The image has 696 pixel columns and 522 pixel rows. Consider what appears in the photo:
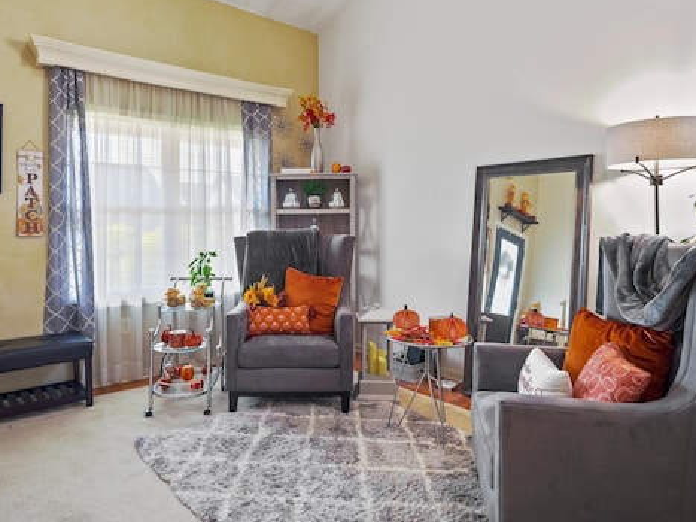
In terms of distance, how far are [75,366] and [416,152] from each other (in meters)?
2.95

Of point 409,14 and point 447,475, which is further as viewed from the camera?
point 409,14

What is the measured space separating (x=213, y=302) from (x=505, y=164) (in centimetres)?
215

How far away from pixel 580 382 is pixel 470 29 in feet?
8.87

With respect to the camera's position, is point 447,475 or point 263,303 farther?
point 263,303

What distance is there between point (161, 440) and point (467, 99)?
297 cm

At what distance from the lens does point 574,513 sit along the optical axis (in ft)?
4.97

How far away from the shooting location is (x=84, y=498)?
2.05m

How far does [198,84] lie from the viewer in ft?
12.4

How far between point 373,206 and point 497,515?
3020 mm

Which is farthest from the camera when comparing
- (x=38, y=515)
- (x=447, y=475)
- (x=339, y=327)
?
(x=339, y=327)

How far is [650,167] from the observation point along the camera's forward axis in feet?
8.64

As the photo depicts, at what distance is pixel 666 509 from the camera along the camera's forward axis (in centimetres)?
150

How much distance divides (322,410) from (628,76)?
259cm

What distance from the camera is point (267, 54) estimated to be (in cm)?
437

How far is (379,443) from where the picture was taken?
2.60 m

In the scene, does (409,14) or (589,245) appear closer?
(589,245)

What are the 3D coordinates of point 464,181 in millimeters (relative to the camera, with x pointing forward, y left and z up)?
(3640, -839, 587)

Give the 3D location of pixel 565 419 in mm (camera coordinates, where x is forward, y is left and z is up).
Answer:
(1510, -630, -459)

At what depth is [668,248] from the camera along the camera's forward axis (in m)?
1.83

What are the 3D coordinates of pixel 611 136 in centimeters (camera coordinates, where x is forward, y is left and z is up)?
(255, -132, 63)

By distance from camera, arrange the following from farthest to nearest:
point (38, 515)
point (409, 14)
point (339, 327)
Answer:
point (409, 14)
point (339, 327)
point (38, 515)

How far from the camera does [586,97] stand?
299 cm
